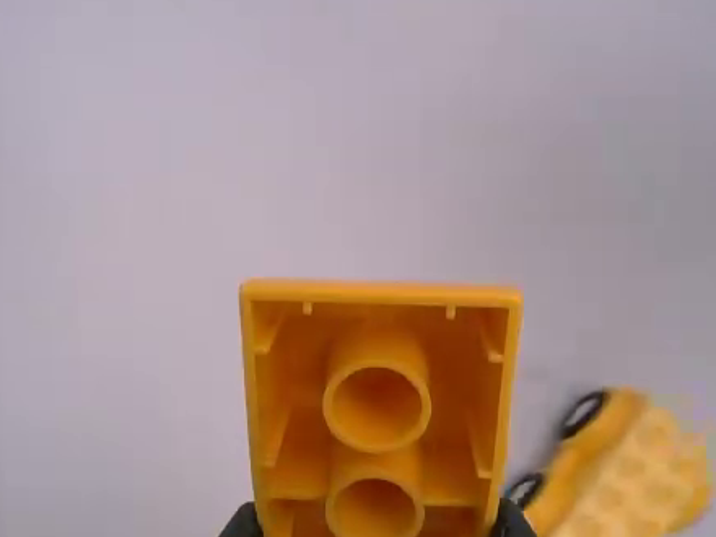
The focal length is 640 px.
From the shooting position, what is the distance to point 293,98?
1.094 feet

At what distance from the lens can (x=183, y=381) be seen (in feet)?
0.857

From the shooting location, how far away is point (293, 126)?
0.326m

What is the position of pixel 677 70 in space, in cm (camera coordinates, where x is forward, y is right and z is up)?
(39.7, 19.7, 12.1)

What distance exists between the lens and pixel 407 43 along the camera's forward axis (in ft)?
1.196

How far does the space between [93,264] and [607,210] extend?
0.848 ft

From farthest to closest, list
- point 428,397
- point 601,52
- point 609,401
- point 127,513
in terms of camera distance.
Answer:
point 601,52 → point 609,401 → point 127,513 → point 428,397

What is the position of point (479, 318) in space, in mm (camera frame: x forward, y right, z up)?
(82, 16, -6)

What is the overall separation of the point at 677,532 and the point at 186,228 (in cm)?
25.9

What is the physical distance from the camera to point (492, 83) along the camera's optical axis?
1.193 ft

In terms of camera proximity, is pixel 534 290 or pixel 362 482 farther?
pixel 534 290

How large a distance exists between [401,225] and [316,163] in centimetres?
5.2

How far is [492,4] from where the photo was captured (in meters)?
0.391

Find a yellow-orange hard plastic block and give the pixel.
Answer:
[378,479]

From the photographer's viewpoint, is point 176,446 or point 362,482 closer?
point 362,482

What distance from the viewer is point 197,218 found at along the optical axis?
0.294m

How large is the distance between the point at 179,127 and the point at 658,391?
0.264 meters

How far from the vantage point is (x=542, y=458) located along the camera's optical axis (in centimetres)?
27.6
